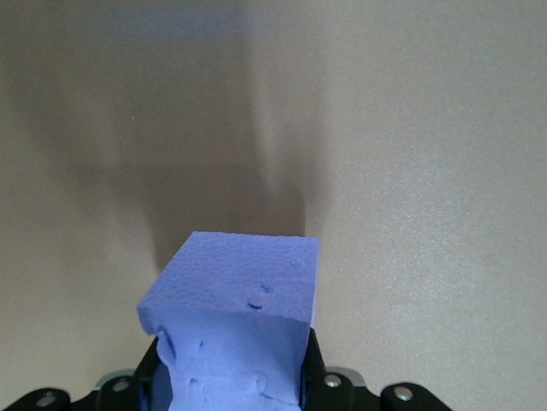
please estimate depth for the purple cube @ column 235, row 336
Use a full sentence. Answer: The purple cube @ column 235, row 336 lies at roughly 127 mm from the camera.
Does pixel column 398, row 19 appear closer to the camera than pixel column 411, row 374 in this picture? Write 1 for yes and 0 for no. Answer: 1
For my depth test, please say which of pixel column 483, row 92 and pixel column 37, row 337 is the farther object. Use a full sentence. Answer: Measured from the camera, the farther of pixel column 483, row 92 and pixel column 37, row 337 is pixel column 37, row 337.
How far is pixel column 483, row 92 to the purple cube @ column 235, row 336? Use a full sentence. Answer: The Euclidean distance from pixel column 483, row 92 to the purple cube @ column 235, row 336 measures 145 mm.
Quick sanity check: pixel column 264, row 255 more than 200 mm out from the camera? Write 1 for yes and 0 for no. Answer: 0
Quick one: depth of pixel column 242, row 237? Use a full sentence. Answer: The camera depth at pixel column 242, row 237 is 176 mm.
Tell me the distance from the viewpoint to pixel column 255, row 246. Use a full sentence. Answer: The estimated depth of pixel column 255, row 246 from the camera is 168 mm.
